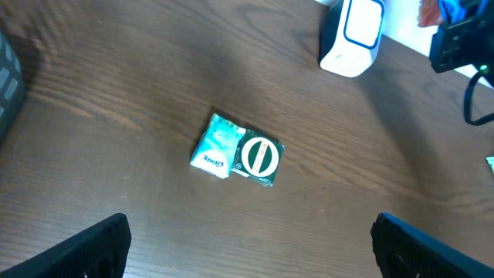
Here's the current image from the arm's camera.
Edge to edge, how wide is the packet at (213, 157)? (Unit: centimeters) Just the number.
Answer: 4.8
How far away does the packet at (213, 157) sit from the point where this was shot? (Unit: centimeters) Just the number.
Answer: 32.7
